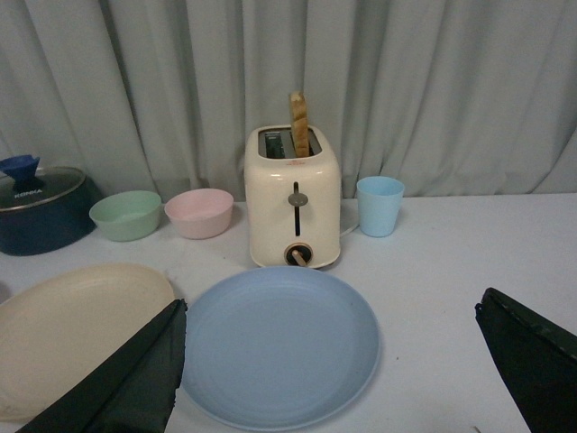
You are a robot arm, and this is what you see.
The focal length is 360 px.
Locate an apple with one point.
I can't spot any apple.
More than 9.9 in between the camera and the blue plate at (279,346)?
Yep.
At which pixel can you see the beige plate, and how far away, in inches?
(77,330), 17 in
